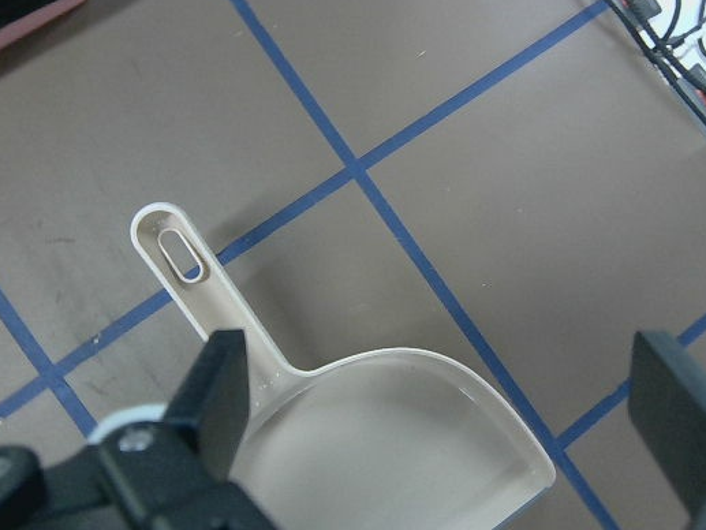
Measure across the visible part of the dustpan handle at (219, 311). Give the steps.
Physical size ≈ 14.5 cm
Edge pixels: (144, 208), (277, 390)
Apparent size = √((277 - 144)² + (390 - 208)²) = 225 px
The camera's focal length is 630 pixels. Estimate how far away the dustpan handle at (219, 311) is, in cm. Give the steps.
Distance from the camera = focal length × physical size / apparent size = 630 × 14.5 / 225 = 40.6 cm
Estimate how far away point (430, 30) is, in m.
0.478
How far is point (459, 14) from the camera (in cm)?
48.4
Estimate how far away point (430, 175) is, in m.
0.457
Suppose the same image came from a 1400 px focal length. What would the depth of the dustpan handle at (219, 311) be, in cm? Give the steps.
Distance from the camera = focal length × physical size / apparent size = 1400 × 14.5 / 225 = 90.2 cm
